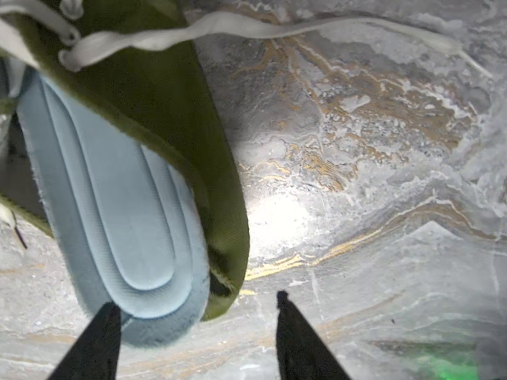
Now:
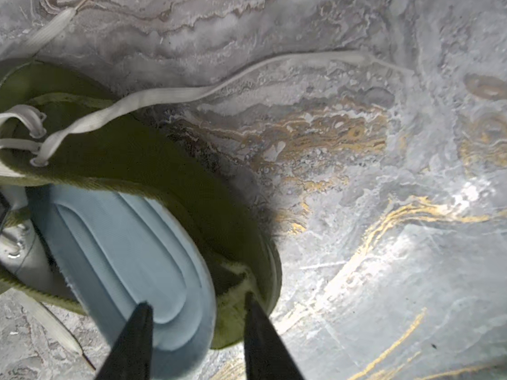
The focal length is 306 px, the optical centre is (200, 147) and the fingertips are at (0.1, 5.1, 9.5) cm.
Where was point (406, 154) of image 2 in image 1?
[467, 162]
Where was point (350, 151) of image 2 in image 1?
[424, 136]
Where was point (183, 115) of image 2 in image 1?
[275, 11]
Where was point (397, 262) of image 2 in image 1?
[404, 248]
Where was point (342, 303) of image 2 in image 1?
[338, 266]
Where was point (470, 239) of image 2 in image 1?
[469, 250]
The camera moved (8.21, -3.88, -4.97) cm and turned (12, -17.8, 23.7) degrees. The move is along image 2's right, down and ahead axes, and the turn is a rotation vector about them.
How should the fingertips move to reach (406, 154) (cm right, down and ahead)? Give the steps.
Match in image 1: (467, 162)
Lens distortion: small
Corrected for the turn = (467, 162) rotated by (-12, 17.8, -23.7) degrees = (688, 64)
Disparity in x = 688 - 406 = 282 px
Pixels from centre = 688 - 200 = 488 px
Depth = (focal length * move right - pixels from centre * move ahead) / disparity = (306 * 8.21 - 488 * (-4.97)) / 282 = (2512.26 - (-2425.36)) / 282 = 4937.62 / 282 = 17.5 cm
Right of the camera = (x - centre x) * depth / focal length = (406 - 200) * 17.5 / 306 = 11.8 cm
Down from the camera = (y - centre y) * depth / focal length = (154 - 147) * 17.5 / 306 = 0.4 cm
From the fingertips = (right, down, depth) - fingertips = (11.8, 0.4, 17.5) - (0.1, 5.1, 9.5) = (11.7, -4.7, 8.0) cm
Between the fingers? no
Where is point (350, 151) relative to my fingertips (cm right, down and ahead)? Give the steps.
Match in image 1: (424, 136)
Lens distortion: small
Corrected for the turn = (424, 136) rotated by (-12, 17.8, -23.7) degrees = (589, 63)
Disparity in x = 589 - 350 = 239 px
Pixels from centre = 589 - 200 = 389 px
Depth = (focal length * move right - pixels from centre * move ahead) / disparity = (306 * 8.21 - 389 * (-4.97)) / 239 = (2512.26 - (-1933.33)) / 239 = 4445.59 / 239 = 18.6 cm
Right of the camera = (x - centre x) * depth / focal length = (350 - 200) * 18.6 / 306 = 9.1 cm
Down from the camera = (y - centre y) * depth / focal length = (151 - 147) * 18.6 / 306 = 0.2 cm
From the fingertips = (right, down, depth) - fingertips = (9.1, 0.2, 18.6) - (0.1, 5.1, 9.5) = (9.0, -4.9, 9.1) cm
Between the fingers? no
